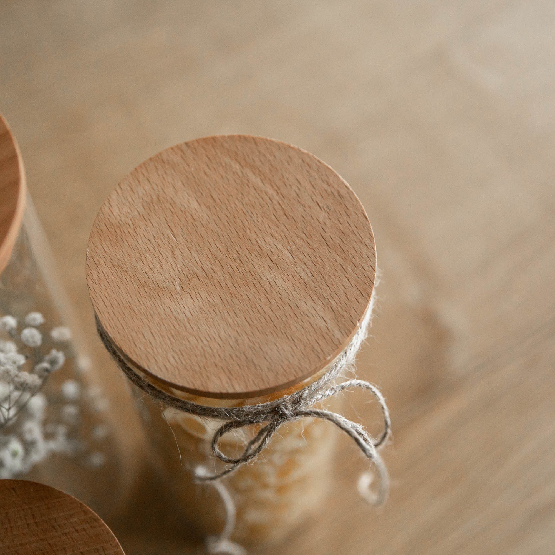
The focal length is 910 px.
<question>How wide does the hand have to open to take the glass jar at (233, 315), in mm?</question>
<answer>70 mm</answer>
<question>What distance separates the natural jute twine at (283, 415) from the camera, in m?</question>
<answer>0.230 m</answer>
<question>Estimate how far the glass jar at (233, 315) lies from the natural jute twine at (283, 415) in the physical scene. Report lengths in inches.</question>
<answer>1.1 in</answer>
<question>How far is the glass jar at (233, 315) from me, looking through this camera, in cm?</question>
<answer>22.5 cm</answer>
